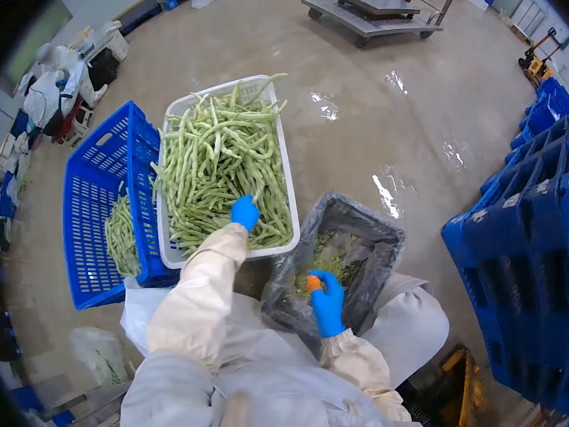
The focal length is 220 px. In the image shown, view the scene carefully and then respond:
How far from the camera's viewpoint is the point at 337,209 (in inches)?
25.92

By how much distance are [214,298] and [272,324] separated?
33.0 centimetres

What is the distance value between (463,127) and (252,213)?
105.4 cm

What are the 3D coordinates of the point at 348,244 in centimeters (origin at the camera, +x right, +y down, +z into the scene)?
(22.3, 11.0, 74.0)

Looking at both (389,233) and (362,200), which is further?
(362,200)

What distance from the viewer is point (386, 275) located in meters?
0.540

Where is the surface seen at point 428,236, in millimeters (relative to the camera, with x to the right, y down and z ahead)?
(573, 83, 732)

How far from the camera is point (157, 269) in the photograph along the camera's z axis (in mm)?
482

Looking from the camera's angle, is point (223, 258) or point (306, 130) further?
point (306, 130)

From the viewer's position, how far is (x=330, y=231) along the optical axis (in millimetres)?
763

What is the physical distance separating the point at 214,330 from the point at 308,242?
1.226ft

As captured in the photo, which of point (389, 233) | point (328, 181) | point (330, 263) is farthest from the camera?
point (328, 181)

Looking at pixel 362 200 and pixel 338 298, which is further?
pixel 362 200

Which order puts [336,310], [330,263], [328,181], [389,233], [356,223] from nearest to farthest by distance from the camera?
[336,310] < [389,233] < [356,223] < [330,263] < [328,181]

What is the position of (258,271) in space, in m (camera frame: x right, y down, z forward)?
(-0.097, 0.206, 0.766)

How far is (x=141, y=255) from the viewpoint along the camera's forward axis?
17.56 inches

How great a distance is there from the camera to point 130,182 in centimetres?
47.8

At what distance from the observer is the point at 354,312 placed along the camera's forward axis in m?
0.543

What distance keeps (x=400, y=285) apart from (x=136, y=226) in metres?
0.675

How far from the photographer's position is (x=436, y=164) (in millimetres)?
755

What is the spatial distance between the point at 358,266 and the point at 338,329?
0.419m

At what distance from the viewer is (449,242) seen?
25.43 inches

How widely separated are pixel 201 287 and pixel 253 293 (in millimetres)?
484
